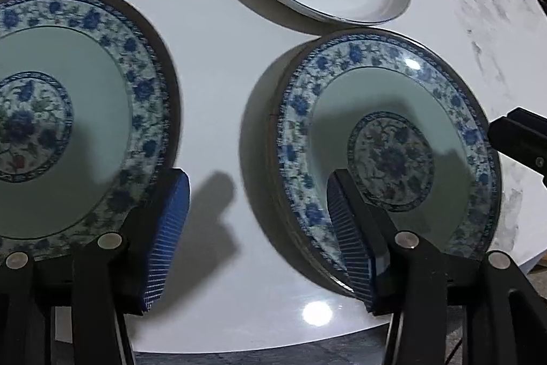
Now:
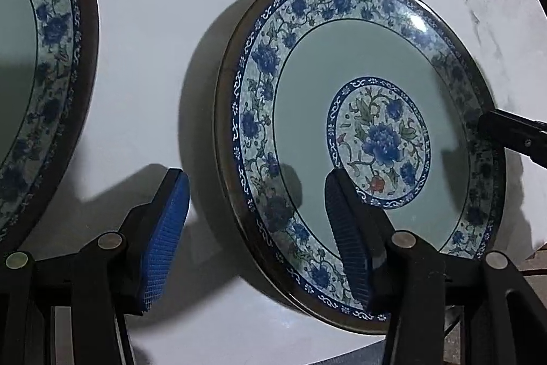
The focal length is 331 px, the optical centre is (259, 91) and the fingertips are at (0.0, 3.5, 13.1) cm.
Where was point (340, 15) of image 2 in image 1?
[354, 65]
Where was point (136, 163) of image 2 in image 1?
[202, 181]
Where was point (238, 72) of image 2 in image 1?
[280, 116]
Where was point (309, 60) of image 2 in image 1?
[333, 102]
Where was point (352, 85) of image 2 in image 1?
[366, 119]
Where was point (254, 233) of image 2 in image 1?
[297, 227]
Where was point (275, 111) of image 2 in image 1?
[309, 142]
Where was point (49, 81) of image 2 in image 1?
[144, 128]
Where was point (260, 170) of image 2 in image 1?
[300, 184]
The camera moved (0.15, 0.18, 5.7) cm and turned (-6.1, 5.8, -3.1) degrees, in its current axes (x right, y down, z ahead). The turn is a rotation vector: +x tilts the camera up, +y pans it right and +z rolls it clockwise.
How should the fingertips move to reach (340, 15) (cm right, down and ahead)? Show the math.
Same point in image 1: (354, 65)
Lens distortion: too large to triangulate
Estimated depth ≈ 18.2 cm
Right of the camera ≈ 4.7 cm
Down from the camera ≈ -4.4 cm
Offset = (right, down, depth) - fingertips = (4.7, -4.4, 18.2) - (0.0, 3.5, 13.1) = (4.7, -7.9, 5.1) cm
Between the fingers? no
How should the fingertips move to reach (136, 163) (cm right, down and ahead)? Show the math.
Same point in image 1: (202, 181)
Lens distortion: too large to triangulate
Estimated depth ≈ 12.6 cm
Right of the camera ≈ -5.0 cm
Down from the camera ≈ 2.9 cm
Offset = (right, down, depth) - fingertips = (-5.0, 2.9, 12.6) - (0.0, 3.5, 13.1) = (-5.0, -0.6, -0.5) cm
Between the fingers? maybe
